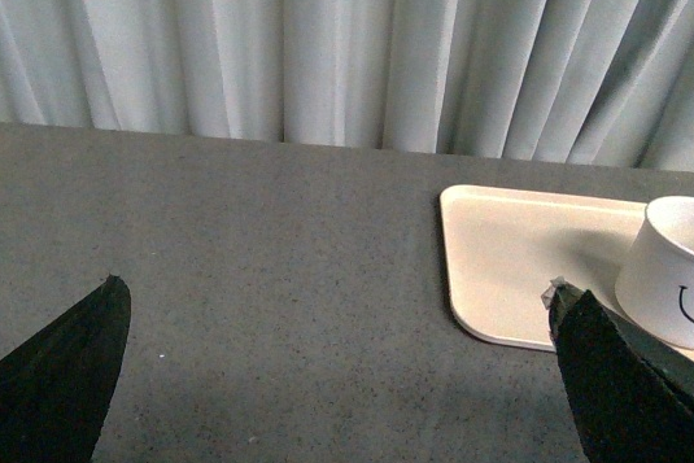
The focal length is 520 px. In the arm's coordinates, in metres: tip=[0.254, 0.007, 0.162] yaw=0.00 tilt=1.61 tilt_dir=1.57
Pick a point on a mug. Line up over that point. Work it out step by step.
Mug: pixel (668, 273)
Where the gripper would land: below the picture
Error right in the picture ~ 0.256 m
Error up in the picture ~ 0.204 m
Picture right, in the arm's axes = (cos(yaw), sin(yaw)) = (cos(0.00), sin(0.00)) = (1.000, 0.000)
Picture up, in the arm's axes = (-sin(yaw), cos(yaw)) = (0.000, 1.000)
Move = error right * picture right + error up * picture up = 0.256 * (1.000, 0.000) + 0.204 * (0.000, 1.000) = (0.256, 0.204) m
New position = tip + move = (0.254, 0.007) + (0.256, 0.204) = (0.510, 0.211) m
Length of the move = sqrt(0.256**2 + 0.204**2) = 0.327 m
Lined up to begin with (within 0.02 m)? 0.327 >= 0.02, so no
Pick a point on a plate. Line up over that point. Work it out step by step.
Plate: pixel (510, 260)
Where the gripper would land: below the picture
Error right in the picture ~ 0.201 m
Error up in the picture ~ 0.311 m
Picture right, in the arm's axes = (cos(yaw), sin(yaw)) = (cos(0.00), sin(0.00)) = (1.000, 0.000)
Picture up, in the arm's axes = (-sin(yaw), cos(yaw)) = (0.000, 1.000)
Move = error right * picture right + error up * picture up = 0.201 * (1.000, 0.000) + 0.311 * (0.000, 1.000) = (0.201, 0.311) m
New position = tip + move = (0.254, 0.007) + (0.201, 0.311) = (0.455, 0.318) m
Length of the move = sqrt(0.201**2 + 0.311**2) = 0.370 m
Lined up to begin with (within 0.02 m)? 0.370 >= 0.02, so no
